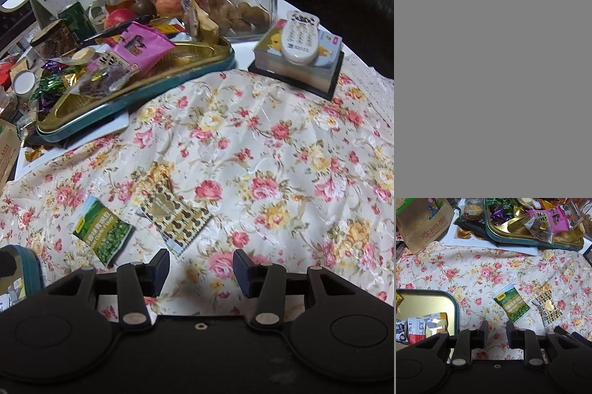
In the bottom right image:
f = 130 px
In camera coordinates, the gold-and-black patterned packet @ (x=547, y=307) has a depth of 27.1cm.
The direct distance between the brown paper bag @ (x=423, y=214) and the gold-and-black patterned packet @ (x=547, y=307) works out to 35.6cm.
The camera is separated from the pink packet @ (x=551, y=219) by 25.6cm.
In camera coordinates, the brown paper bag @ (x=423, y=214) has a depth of 22.3cm.
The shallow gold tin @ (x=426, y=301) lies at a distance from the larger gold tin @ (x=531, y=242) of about 27.5cm.
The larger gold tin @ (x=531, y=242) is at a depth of 27.4cm.
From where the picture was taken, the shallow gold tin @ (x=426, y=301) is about 26.6cm away.
